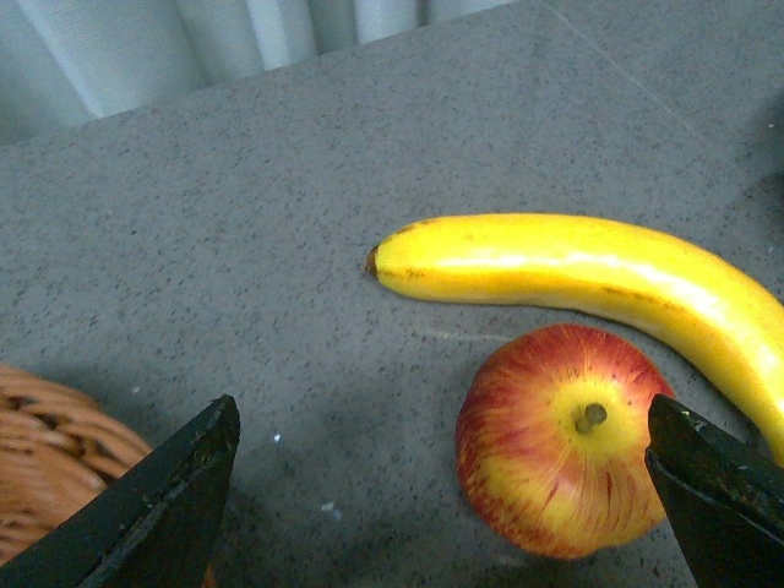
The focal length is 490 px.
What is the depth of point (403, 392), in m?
0.212
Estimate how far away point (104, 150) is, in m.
0.306
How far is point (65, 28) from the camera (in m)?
0.281
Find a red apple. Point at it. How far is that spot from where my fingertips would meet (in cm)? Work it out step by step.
Where the fingertips would meet: pixel (434, 404), depth ~ 10.2 cm
Red apple: pixel (564, 444), depth ~ 13.3 cm
Forward = object depth - fingertip depth = 13.3 - 10.2 = 3.1 cm
Right of the fingertips ~ 3.8 cm
Down from the fingertips ~ 1.8 cm
Distance = sqrt(forward**2 + right**2 + down**2) = sqrt(3.1**2 + 3.8**2 + 1.8**2) = 5.2 cm
